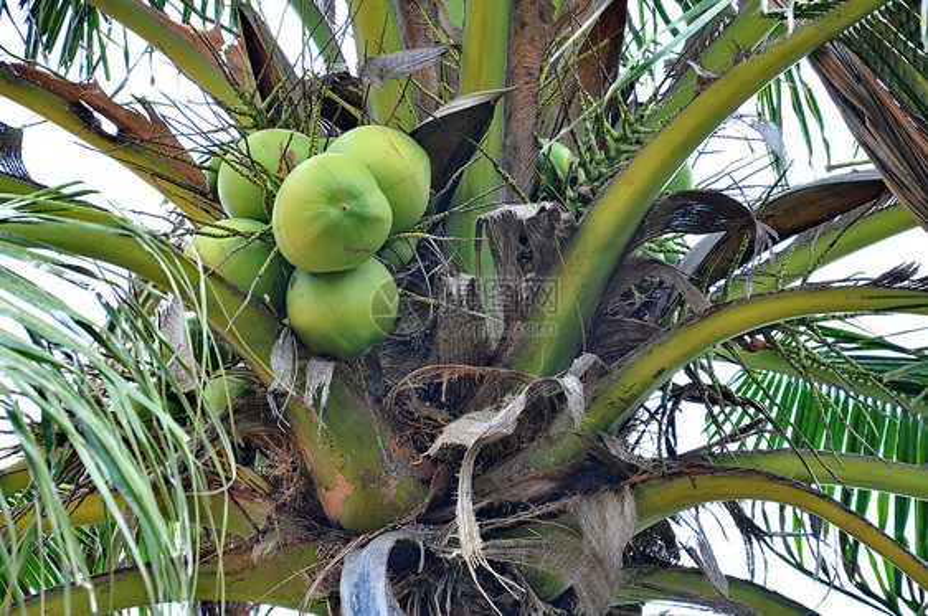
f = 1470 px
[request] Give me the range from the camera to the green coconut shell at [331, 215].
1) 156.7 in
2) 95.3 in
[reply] 2
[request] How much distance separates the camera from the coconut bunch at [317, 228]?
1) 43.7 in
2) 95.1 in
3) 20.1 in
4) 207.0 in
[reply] 2
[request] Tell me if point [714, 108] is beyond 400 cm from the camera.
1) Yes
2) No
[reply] 2
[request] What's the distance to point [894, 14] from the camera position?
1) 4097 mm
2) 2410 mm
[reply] 2
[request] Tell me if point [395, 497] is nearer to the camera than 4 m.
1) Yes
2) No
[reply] 1
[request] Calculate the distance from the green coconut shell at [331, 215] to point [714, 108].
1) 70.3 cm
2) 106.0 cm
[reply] 1
